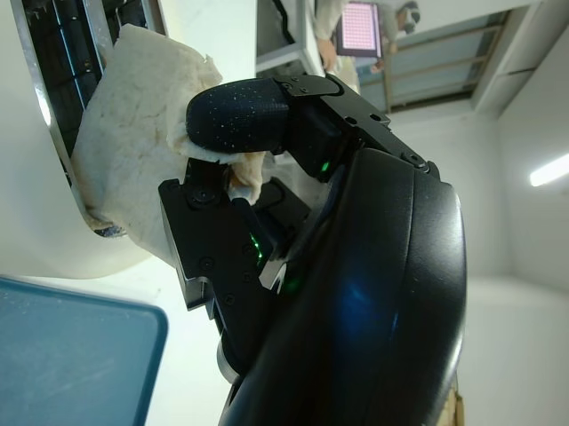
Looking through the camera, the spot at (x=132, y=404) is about 12.2 in away.
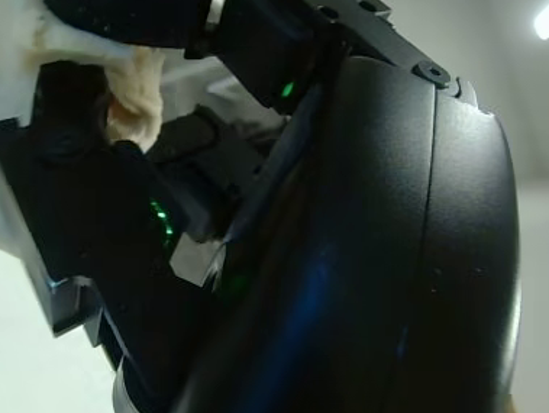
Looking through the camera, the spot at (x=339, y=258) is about 2.3 in away.
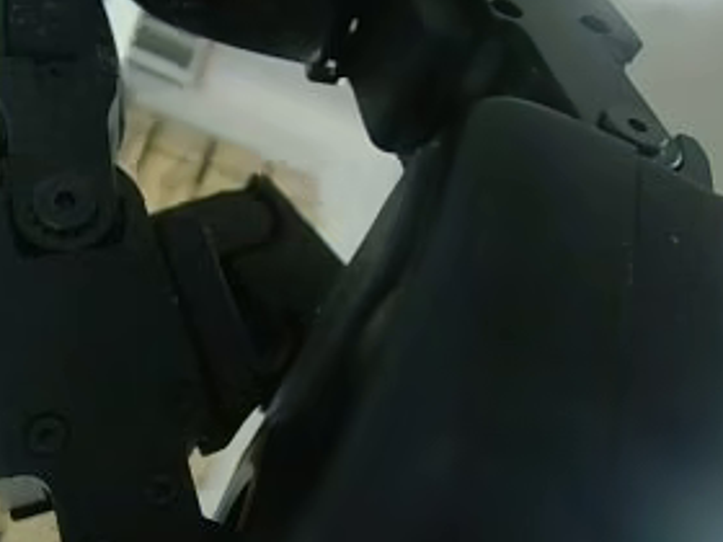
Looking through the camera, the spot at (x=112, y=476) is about 2.7 in away.
